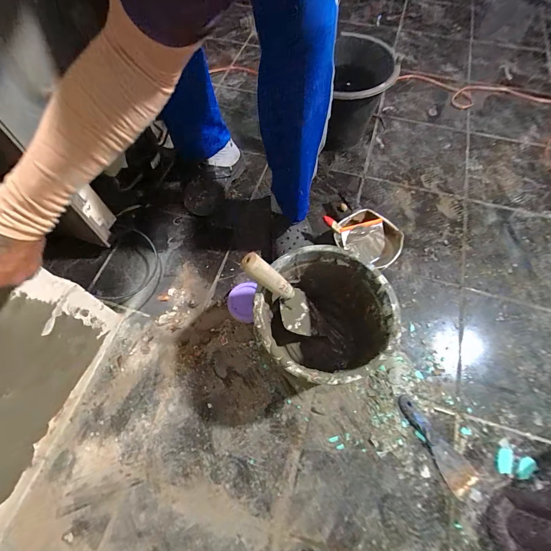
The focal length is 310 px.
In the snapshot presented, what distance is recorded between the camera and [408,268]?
2.700 ft

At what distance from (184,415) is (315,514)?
32.0cm

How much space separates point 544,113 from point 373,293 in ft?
3.69

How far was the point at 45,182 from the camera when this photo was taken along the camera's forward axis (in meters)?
0.33

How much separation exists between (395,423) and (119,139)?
0.69 metres

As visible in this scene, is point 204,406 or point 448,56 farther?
point 448,56

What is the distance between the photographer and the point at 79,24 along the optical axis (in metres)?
0.50

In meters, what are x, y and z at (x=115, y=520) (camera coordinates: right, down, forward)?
(-0.303, 0.464, 0.580)

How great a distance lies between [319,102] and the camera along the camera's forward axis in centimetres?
51.3

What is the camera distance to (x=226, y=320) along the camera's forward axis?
74.3cm

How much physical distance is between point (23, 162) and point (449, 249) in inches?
36.28

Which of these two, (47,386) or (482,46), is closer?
(47,386)

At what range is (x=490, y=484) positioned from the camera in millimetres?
596

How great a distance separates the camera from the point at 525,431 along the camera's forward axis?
63.3 cm

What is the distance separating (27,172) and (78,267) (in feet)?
1.75

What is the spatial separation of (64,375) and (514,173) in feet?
4.18

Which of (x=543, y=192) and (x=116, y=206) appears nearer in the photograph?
(x=116, y=206)

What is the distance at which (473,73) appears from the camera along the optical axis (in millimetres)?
1209

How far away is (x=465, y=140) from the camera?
1018 mm

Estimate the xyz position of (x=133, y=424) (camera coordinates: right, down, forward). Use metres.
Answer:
(-0.303, 0.319, 0.654)

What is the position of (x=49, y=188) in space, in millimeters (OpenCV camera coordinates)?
(-248, -95, 337)

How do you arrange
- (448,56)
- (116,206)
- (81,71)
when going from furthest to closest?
(448,56) > (116,206) > (81,71)

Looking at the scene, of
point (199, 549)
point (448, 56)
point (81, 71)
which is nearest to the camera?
point (81, 71)
